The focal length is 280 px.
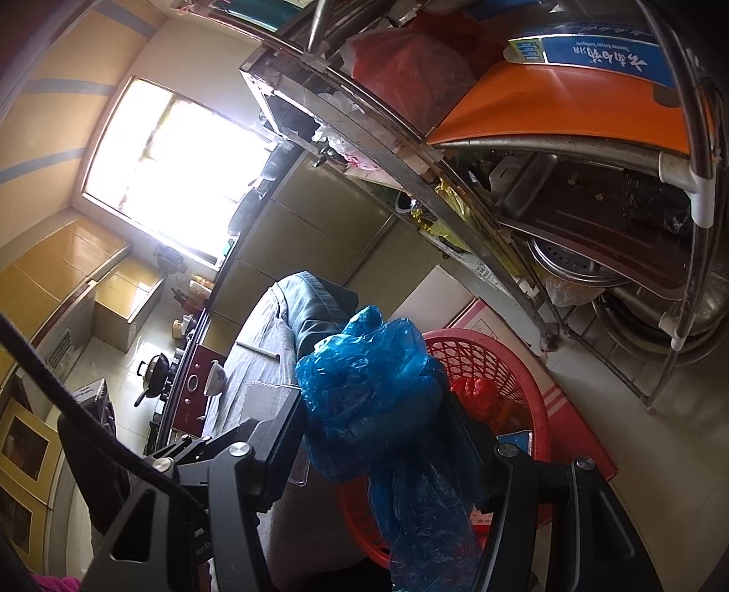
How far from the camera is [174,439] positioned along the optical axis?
3.030 ft

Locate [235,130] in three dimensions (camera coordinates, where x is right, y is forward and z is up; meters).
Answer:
(-1.032, 1.614, 1.478)

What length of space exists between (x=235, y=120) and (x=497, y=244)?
2.140m

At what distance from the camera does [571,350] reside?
1.946 ft

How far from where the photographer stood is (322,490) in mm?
287

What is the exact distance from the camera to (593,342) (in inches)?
20.73

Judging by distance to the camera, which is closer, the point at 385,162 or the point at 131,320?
the point at 385,162

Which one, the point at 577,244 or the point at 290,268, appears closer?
the point at 577,244

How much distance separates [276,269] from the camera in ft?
5.525

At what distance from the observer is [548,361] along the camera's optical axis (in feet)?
2.109

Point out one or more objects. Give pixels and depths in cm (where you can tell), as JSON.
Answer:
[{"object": "crumpled blue plastic bag", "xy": [369, 383], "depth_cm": 10.2}, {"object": "basket", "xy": [492, 360]}]

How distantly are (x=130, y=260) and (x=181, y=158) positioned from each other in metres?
0.966

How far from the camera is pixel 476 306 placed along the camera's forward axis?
426 mm

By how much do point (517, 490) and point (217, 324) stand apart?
75.85 inches

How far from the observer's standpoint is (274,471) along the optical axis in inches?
2.98

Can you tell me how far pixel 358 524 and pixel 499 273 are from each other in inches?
19.06

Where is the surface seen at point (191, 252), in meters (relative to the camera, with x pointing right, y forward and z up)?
(-1.538, 2.025, 0.592)

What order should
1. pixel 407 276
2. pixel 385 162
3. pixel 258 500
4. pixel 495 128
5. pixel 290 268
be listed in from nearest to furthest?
pixel 258 500, pixel 495 128, pixel 385 162, pixel 407 276, pixel 290 268
